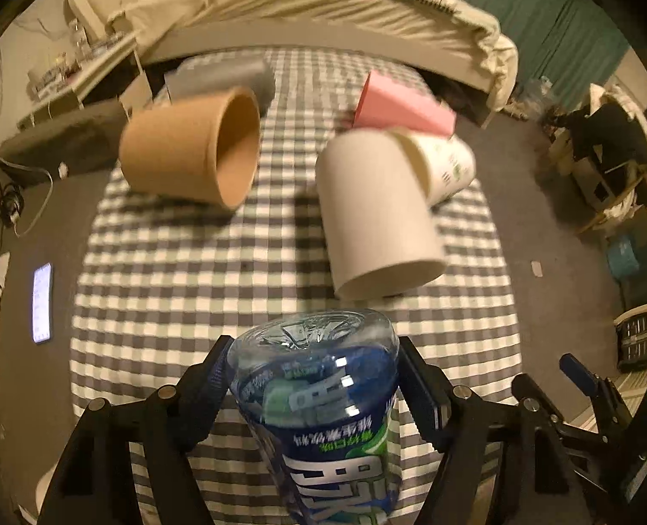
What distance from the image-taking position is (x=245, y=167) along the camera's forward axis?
0.204 metres

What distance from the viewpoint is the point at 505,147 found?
1.178m

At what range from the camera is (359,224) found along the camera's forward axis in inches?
5.34

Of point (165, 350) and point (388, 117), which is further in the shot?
point (388, 117)

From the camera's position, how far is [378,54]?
0.865m

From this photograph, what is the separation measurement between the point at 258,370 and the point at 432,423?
0.199ft

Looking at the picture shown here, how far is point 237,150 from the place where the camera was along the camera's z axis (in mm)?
200

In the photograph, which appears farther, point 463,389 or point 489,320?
point 489,320

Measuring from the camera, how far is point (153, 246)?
174 millimetres

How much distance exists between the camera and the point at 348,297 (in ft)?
0.534

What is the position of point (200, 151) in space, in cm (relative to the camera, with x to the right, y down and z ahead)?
(-7.0, -6.5, 13.0)

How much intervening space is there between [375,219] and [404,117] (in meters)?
0.143

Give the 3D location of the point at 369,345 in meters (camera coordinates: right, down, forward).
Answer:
(0.016, 0.029, 0.087)

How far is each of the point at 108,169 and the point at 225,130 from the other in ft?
1.693

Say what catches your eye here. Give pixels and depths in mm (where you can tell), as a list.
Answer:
- printed white cup (446, 168): 169 mm
- plain white cup (375, 219): 133 mm
- checked cloth (174, 288): 166 mm
- lit phone (41, 302)
- brown paper cup (192, 150): 130 mm
- grey cup (225, 77): 182 mm

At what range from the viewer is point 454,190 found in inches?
7.38

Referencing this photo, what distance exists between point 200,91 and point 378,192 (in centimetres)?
18.1

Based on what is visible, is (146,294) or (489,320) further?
(489,320)
